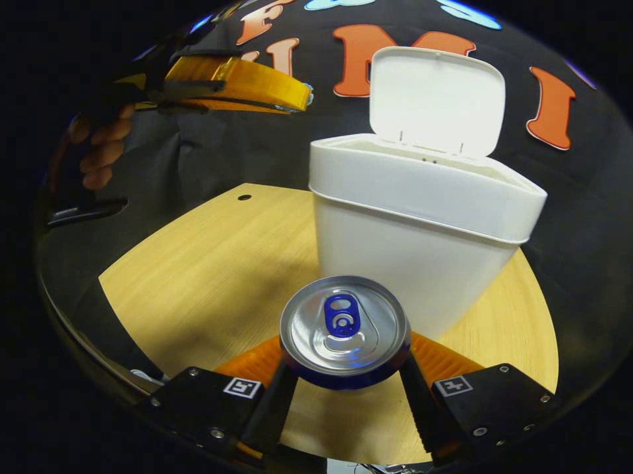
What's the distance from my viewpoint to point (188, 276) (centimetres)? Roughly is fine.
41 centimetres

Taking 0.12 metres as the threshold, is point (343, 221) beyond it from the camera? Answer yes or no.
yes

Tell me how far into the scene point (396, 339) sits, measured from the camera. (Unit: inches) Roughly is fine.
3 inches

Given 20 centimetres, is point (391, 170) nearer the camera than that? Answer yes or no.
yes

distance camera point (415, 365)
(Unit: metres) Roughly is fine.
0.08 metres

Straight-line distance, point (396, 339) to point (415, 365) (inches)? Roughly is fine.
1 inch

